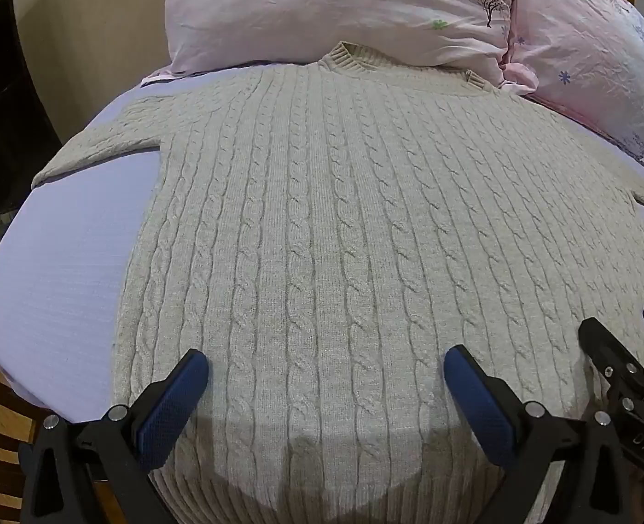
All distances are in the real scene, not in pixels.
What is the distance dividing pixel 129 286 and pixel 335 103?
0.720 feet

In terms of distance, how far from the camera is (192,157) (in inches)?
7.40

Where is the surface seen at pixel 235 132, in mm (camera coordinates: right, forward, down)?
(-70, 208, -106)

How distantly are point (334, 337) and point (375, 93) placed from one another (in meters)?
0.245

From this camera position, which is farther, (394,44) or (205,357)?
(394,44)

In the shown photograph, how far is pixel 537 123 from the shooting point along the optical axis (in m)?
0.245

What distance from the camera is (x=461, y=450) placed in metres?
0.082

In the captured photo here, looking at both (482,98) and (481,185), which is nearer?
(481,185)

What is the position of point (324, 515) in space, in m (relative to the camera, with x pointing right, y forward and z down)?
(0.001, 0.071, 0.090)

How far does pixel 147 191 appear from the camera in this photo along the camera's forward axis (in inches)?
6.92

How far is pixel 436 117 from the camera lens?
22.0 cm

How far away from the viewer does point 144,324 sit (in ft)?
0.367

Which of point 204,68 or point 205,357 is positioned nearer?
point 205,357

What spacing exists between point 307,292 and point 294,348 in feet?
0.083

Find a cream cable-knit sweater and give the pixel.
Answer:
(350,229)

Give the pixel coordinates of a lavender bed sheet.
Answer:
[60,265]

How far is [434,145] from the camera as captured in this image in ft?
0.624

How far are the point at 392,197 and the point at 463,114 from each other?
166 millimetres

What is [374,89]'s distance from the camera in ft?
0.830
